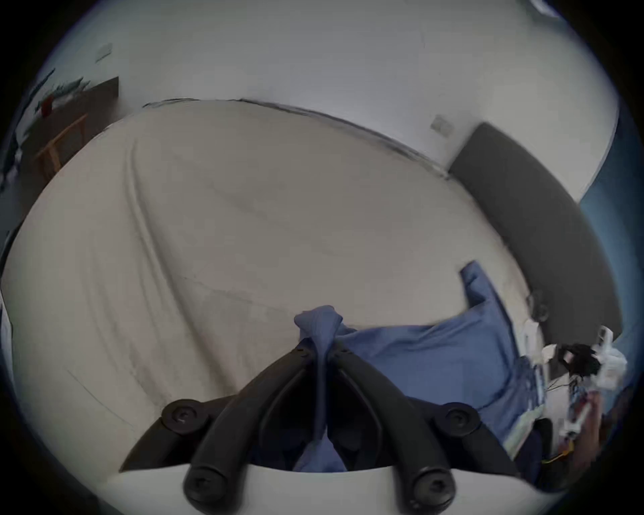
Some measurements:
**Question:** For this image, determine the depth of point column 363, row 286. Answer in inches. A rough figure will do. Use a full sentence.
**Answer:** The z-distance from the camera to point column 363, row 286 is 11 inches.

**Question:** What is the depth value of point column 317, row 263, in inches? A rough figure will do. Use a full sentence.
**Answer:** The estimated depth of point column 317, row 263 from the camera is 10 inches.

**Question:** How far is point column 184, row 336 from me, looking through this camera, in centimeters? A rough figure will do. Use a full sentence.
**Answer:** From where the picture was taken, point column 184, row 336 is about 15 centimeters away.

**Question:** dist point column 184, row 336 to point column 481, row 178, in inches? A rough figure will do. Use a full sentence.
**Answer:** The segment joining point column 184, row 336 and point column 481, row 178 has a length of 58 inches.

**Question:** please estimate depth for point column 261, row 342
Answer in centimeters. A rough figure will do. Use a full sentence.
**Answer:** Seen from the camera, point column 261, row 342 lies at a depth of 18 centimeters.

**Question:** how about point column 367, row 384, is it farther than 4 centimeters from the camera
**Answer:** Yes

